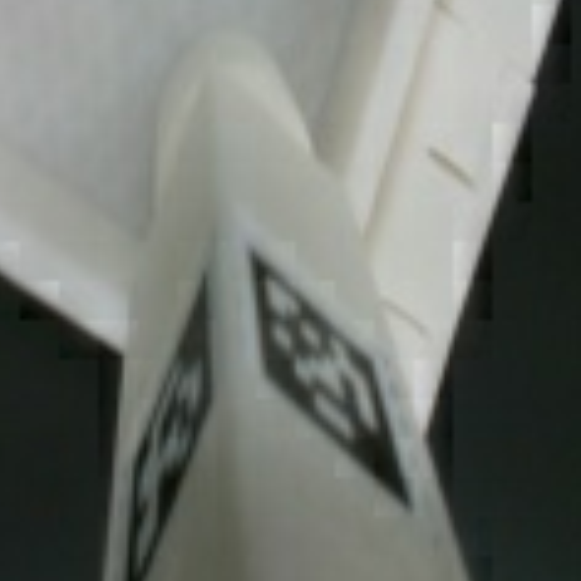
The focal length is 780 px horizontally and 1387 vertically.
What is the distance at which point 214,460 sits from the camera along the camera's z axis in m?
0.080

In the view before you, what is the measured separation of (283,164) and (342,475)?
0.052 meters

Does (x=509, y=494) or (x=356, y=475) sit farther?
(x=509, y=494)

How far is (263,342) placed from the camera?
0.297 ft

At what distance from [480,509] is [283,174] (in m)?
0.106

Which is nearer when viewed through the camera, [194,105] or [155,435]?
[155,435]

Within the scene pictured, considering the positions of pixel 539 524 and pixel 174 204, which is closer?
pixel 174 204

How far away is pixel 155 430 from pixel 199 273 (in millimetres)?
13

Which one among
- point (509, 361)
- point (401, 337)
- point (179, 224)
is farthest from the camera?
point (509, 361)

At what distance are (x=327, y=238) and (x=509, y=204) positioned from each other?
0.279 ft

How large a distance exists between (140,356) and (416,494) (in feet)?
0.162

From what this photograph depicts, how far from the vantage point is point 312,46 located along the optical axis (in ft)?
0.584

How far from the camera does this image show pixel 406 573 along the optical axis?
0.083 metres

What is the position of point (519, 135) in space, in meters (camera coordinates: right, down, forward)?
(0.055, -0.021, 0.192)

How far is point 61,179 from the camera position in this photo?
0.174 metres

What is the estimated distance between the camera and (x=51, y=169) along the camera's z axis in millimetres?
173

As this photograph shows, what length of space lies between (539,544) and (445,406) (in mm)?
36

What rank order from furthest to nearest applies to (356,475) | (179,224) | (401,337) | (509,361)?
(509,361), (401,337), (179,224), (356,475)

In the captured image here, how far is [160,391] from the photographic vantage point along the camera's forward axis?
106mm

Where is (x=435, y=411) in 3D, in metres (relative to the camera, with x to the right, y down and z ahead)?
(0.037, 0.017, 0.204)

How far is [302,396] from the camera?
0.090 m

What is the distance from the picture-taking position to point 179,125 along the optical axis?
0.152m

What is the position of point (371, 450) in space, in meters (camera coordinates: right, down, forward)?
(0.009, 0.011, 0.093)
